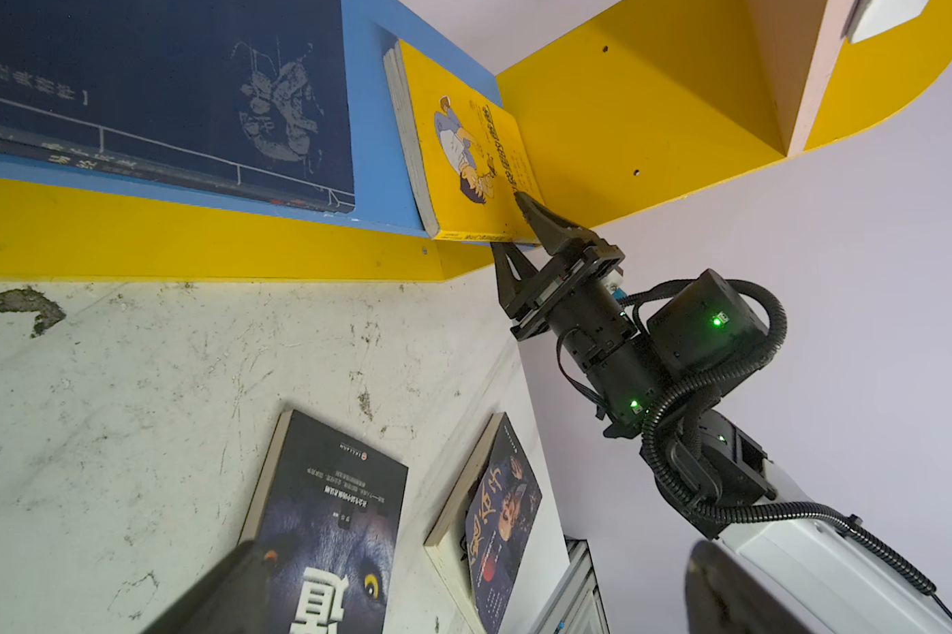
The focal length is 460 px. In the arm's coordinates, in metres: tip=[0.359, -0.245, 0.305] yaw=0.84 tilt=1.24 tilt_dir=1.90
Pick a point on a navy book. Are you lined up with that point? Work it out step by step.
Navy book: pixel (119, 38)
Spot straight below the gripper: (19, 582)
Error right in the image ≈ -0.078 m (measured parallel to the ground, though from here the point appears right of the landing spot)
Error up in the image ≈ 0.161 m
Image right, in the arm's axes = (cos(yaw), sin(yaw)) = (cos(0.84), sin(0.84)) = (0.667, 0.745)
Image up, in the arm's axes = (-sin(yaw), cos(yaw)) = (-0.745, 0.667)
Move = error right × image right + error up × image up = -0.078 × (0.667, 0.745) + 0.161 × (-0.745, 0.667) = (-0.172, 0.049) m
Target = tip + move = (0.359, -0.245) + (-0.172, 0.049) = (0.187, -0.196) m
Distance to move = √((-0.172)² + 0.049²) = 0.179 m
Lined up (within 0.02 m)? 0.179 ≥ 0.02, so no
